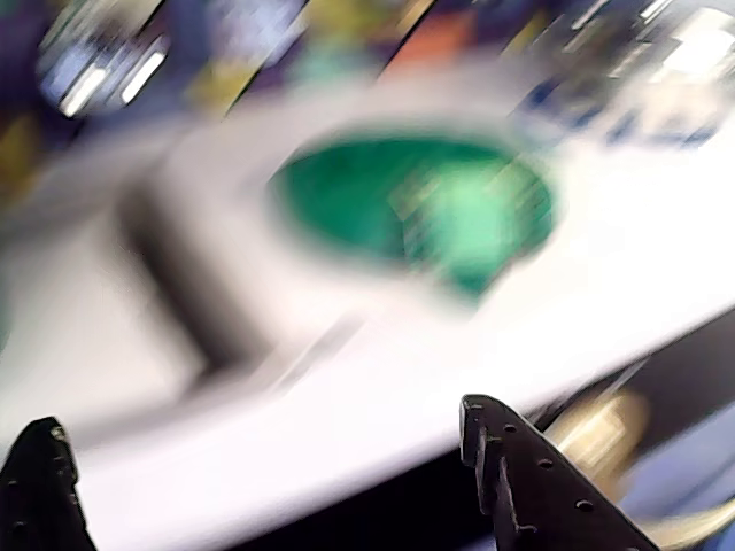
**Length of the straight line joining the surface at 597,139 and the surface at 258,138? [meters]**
They're about 0.174 m apart.

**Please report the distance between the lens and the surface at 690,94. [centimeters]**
The depth is 37.7 cm.

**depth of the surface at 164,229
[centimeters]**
Somewhere near 31.2 cm.

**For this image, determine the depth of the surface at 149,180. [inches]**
The depth is 13.4 in.

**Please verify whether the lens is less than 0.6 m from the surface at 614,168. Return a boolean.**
true

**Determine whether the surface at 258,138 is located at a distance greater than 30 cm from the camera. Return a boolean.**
true

